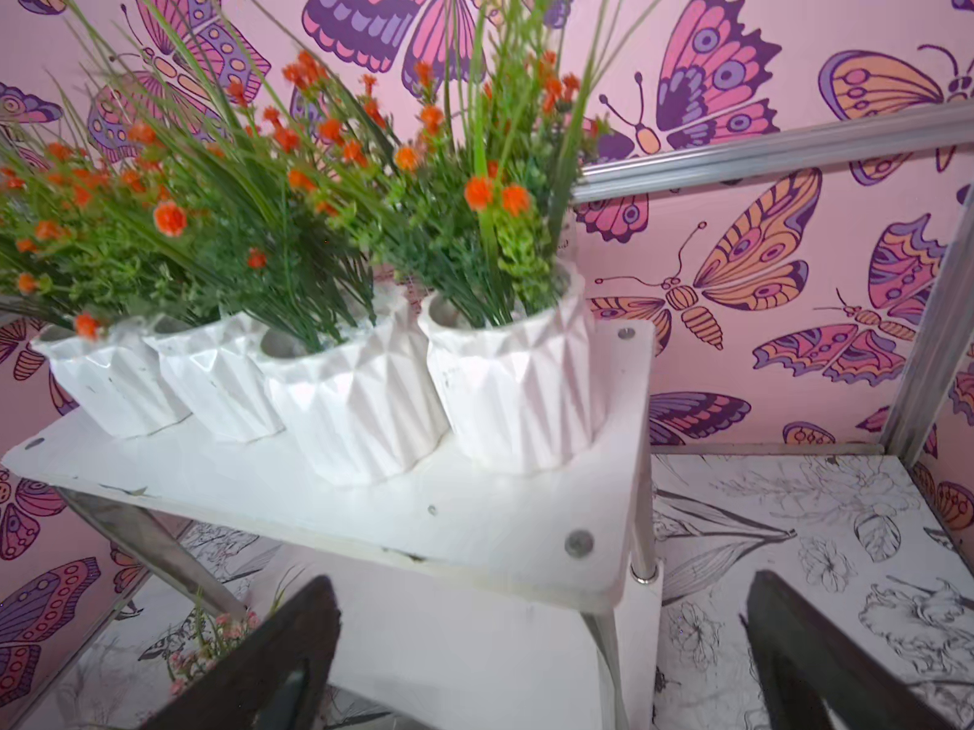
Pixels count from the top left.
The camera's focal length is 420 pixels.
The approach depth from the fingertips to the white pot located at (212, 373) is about 0.164 m.
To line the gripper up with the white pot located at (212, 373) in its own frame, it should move 0.205 m to the left and 0.033 m down.
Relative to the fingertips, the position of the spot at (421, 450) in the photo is higher.
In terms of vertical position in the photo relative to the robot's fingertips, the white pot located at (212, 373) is further up.
